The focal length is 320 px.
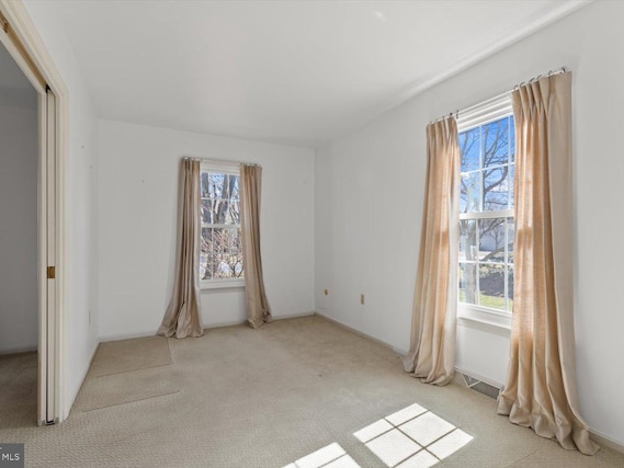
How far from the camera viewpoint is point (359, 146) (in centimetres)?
403

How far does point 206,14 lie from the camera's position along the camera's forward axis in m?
2.01

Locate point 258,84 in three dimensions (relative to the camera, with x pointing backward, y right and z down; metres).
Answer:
(-2.92, -0.49, -1.35)

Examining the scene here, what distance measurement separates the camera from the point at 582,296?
2.00m

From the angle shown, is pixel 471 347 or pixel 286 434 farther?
pixel 471 347

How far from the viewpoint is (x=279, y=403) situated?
2330mm

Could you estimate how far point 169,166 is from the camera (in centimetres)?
403

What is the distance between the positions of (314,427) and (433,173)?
220 centimetres

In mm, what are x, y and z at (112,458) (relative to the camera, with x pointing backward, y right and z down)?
(-1722, -1091, 1227)

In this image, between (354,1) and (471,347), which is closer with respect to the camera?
(354,1)

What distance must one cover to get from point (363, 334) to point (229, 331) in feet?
5.51

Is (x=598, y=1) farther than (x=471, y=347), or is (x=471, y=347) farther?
(x=471, y=347)

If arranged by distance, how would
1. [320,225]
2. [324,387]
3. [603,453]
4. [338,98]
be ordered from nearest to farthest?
[603,453] < [324,387] < [338,98] < [320,225]

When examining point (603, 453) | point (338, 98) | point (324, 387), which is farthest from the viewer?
point (338, 98)

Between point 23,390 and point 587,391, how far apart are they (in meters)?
3.91

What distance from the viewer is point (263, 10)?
6.51 feet

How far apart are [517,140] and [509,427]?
187 cm

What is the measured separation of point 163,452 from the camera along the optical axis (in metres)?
1.79

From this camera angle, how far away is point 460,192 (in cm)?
279

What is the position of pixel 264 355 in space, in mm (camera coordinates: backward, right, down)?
(-3282, -486, 1241)

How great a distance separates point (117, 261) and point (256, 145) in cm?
235

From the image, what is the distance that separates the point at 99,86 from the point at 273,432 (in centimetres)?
322

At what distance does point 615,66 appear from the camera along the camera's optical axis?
1866 mm
